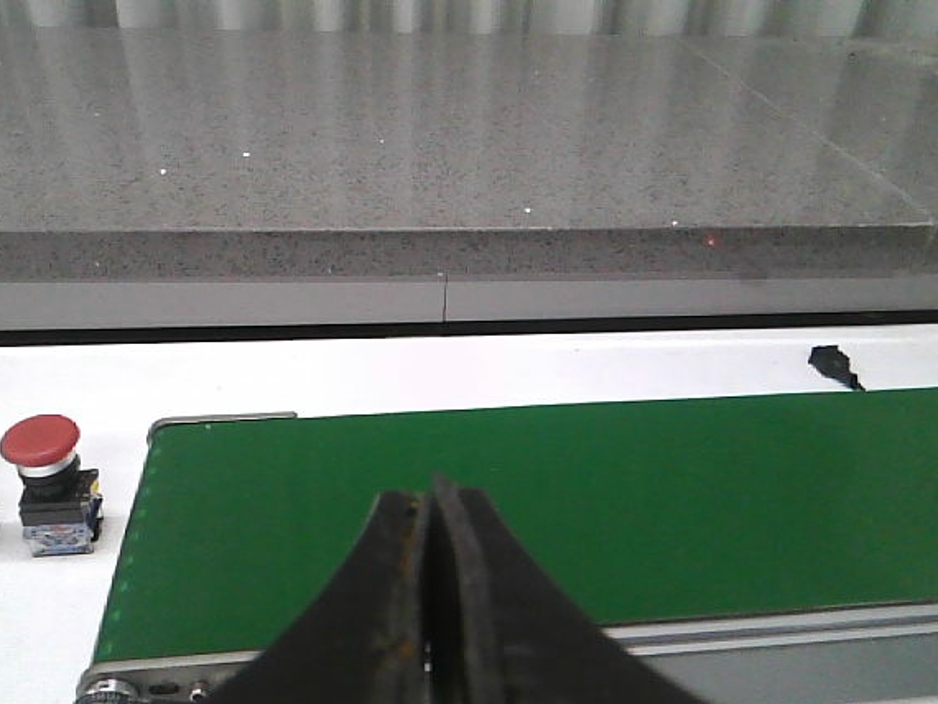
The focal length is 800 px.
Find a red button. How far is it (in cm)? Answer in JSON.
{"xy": [41, 440], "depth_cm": 42.4}
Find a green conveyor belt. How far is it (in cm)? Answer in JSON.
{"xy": [777, 502], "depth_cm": 40.3}
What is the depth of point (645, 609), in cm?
34.8
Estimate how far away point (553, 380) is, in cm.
60.2
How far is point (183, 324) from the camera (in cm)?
63.7
